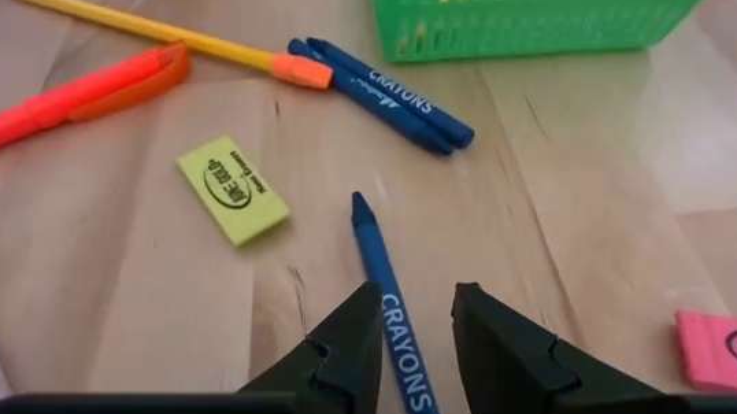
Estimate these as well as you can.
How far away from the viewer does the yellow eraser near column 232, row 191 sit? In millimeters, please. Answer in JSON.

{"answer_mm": 147}

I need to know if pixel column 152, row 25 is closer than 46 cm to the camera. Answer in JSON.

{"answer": true}

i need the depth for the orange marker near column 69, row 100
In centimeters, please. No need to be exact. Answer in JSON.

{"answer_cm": 17}

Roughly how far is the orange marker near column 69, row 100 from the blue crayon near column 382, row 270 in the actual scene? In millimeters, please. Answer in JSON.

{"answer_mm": 136}

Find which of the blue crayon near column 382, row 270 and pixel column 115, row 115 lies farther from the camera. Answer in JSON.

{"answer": "pixel column 115, row 115"}

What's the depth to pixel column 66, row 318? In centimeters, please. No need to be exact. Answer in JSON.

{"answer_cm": 13}

